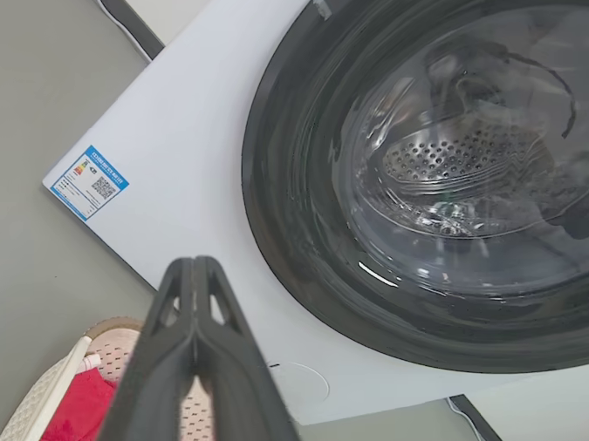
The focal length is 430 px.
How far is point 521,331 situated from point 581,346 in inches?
2.23

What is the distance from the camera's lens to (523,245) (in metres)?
0.51

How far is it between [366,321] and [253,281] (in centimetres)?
13.9

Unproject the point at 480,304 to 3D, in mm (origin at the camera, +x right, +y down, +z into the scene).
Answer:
(207, 97, 531)

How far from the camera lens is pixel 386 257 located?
1.710ft

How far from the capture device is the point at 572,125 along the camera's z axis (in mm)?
430

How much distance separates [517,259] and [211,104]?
1.228 feet

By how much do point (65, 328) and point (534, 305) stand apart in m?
0.54

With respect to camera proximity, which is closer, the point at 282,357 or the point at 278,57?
the point at 278,57

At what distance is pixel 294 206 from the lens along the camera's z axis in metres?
0.45

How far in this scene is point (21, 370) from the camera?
1.307ft

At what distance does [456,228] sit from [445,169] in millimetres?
75

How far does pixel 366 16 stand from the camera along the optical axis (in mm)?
359

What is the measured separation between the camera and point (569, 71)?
40.1cm

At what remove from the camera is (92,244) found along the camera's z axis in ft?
1.86

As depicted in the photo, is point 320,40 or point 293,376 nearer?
point 320,40

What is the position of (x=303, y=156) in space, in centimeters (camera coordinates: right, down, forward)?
(0.7, -6.2, 42.5)

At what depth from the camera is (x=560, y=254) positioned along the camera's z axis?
506 millimetres

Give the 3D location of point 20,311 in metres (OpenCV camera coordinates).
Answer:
(-0.307, 0.103, 0.427)

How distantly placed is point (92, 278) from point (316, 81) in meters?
0.39
